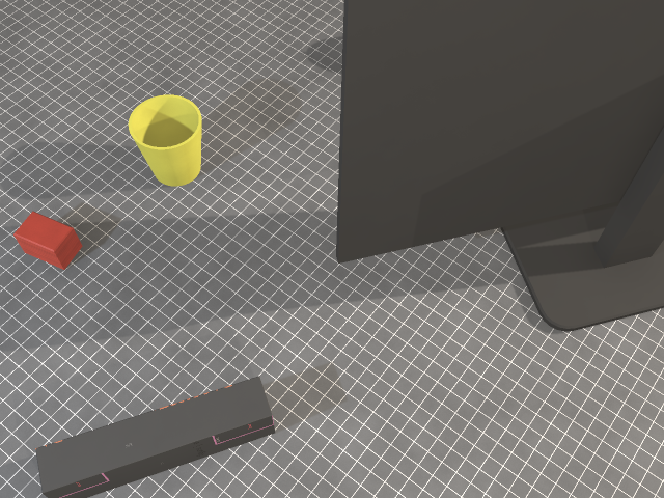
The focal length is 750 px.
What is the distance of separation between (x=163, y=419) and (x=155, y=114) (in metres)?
0.333

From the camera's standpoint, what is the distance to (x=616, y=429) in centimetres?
68.5

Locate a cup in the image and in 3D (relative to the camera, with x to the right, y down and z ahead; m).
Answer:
(166, 131), at (-0.179, -0.128, 0.825)

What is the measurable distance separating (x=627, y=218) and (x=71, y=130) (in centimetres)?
60.5

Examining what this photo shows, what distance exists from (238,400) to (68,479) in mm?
146

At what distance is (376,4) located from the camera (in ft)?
1.412

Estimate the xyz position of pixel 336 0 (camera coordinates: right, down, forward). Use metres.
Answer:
(0.006, -0.325, 0.987)

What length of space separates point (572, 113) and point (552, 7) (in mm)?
120

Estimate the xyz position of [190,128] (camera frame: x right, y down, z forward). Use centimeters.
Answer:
(-15.2, -13.0, 81.5)

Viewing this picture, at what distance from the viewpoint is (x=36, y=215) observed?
2.488 ft

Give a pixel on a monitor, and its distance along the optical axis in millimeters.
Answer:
[564, 136], 592 millimeters

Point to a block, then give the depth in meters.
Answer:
(48, 240), 0.743 meters

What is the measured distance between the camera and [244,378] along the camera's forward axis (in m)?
0.709

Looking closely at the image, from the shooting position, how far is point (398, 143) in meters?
0.545

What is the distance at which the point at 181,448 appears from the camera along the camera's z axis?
0.631 metres

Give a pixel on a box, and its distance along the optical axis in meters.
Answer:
(155, 441), 0.628 meters

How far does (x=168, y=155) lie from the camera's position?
76.5 cm

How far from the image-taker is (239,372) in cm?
71.1
